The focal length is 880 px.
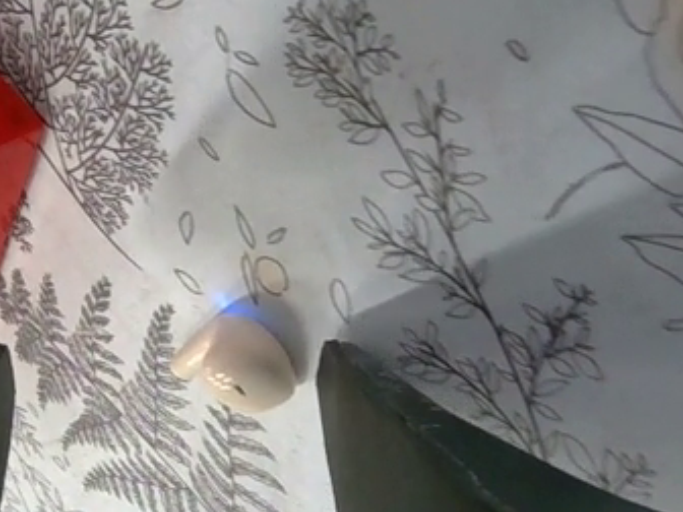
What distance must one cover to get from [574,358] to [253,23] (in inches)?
2.62

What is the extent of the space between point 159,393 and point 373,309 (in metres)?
0.07

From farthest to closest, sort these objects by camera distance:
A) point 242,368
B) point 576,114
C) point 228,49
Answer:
point 242,368 → point 228,49 → point 576,114

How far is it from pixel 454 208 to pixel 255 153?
0.04 m

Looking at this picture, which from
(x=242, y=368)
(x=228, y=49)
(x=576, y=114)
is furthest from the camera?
(x=242, y=368)

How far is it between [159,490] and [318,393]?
0.227ft

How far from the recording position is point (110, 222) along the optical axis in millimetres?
173

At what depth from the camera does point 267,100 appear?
13.8 cm

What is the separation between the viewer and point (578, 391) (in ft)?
0.43

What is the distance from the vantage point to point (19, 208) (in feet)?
0.62

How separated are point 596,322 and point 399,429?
0.04 m

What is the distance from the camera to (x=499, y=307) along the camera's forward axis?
13.2cm

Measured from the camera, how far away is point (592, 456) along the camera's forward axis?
0.442ft

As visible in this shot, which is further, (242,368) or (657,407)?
(242,368)

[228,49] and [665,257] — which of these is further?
[228,49]

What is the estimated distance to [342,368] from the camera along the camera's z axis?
133mm

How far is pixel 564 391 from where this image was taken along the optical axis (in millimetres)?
133

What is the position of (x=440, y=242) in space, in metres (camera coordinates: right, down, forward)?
(0.013, -0.002, 0.132)

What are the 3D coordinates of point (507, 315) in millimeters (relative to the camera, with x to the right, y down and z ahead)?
(23, 9, 132)

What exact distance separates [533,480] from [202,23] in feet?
0.28

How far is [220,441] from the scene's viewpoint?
0.18 m

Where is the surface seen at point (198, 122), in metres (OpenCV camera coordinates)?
(-0.025, -0.023, 0.148)

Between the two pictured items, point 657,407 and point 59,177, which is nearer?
point 657,407
